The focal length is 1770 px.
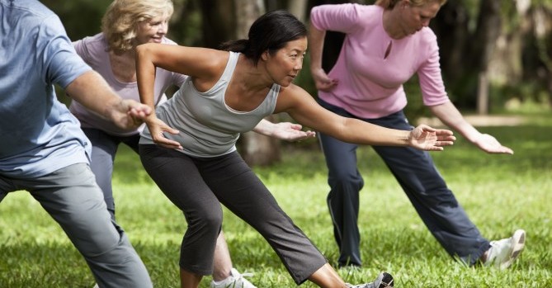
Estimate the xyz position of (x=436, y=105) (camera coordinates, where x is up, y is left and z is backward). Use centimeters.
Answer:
(26, -108, -1183)

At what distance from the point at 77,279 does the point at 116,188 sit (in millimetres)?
10924

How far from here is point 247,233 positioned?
1563cm

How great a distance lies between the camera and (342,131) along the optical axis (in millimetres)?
9376

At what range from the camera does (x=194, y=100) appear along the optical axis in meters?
9.18

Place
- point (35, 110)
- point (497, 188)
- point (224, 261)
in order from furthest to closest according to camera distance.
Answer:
point (497, 188), point (224, 261), point (35, 110)

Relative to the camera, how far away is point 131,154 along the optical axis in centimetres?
3329

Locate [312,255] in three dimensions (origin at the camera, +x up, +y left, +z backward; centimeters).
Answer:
(-59, -19, -929)

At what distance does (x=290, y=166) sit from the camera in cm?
2647

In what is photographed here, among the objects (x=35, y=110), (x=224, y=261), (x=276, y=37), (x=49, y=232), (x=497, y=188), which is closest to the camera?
(x=35, y=110)

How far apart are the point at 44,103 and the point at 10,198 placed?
46.3 ft

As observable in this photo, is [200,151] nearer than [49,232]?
Yes

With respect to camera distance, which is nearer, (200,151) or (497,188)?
(200,151)

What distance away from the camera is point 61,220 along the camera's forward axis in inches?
294

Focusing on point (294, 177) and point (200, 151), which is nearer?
point (200, 151)

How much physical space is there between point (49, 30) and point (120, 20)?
3094 mm

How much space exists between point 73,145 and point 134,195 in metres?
13.7

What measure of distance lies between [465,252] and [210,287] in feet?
6.79

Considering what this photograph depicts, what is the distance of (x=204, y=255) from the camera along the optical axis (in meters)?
9.35

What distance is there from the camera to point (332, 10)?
38.5 feet

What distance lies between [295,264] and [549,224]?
6.58 m

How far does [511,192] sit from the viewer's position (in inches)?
799

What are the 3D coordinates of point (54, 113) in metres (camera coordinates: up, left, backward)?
(0.13, 0.96, -7.62)
